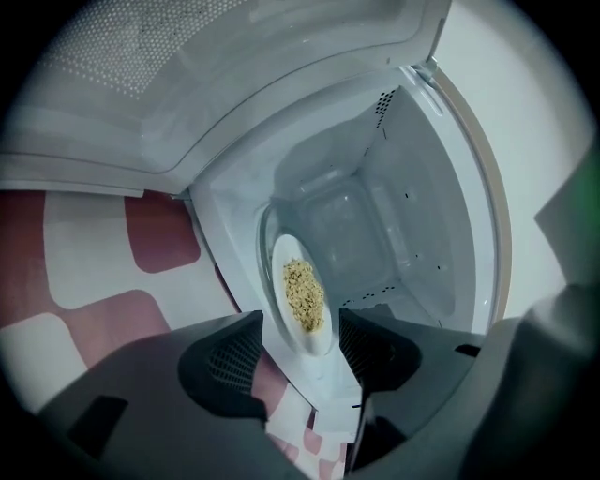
the microwave seen at (413, 206) camera depth - 0.17m
measured distance the spot at pixel (320, 241) to the microwave seen at (413, 206) - 0.21m
distance between the spot at pixel (393, 236) and the spot at pixel (364, 226) - 0.07m
estimated 3D distance, the spot at pixel (358, 229) to the spot at pixel (377, 204) - 0.07m
